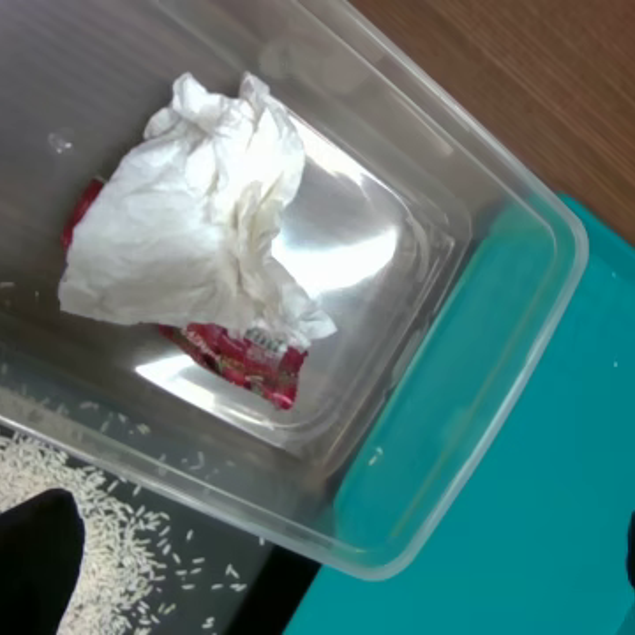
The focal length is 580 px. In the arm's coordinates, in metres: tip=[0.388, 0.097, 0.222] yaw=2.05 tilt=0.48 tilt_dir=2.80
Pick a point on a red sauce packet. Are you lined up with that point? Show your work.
Red sauce packet: at (253, 360)
Going straight down, the gripper lands at: (217, 339)
Gap right in the image ~ 0.017 m
Gap up in the image ~ -0.011 m
Image right, in the arm's axes = (cos(yaw), sin(yaw)) = (cos(2.05), sin(2.05)) = (-0.461, 0.887)
Image up, in the arm's axes = (-sin(yaw), cos(yaw)) = (-0.887, -0.461)
Move = gap right * image right + gap up * image up = 0.017 * (-0.461, 0.887) + (-0.011) * (-0.887, -0.461) = (0.002, 0.020) m
Target = tip + move = (0.388, 0.097) + (0.002, 0.020) = (0.390, 0.117) m
Distance to move = sqrt(0.002**2 + 0.020**2) = 0.02010 m
Lined up (within 0.02 m)? 0.02010 >= 0.02, so no
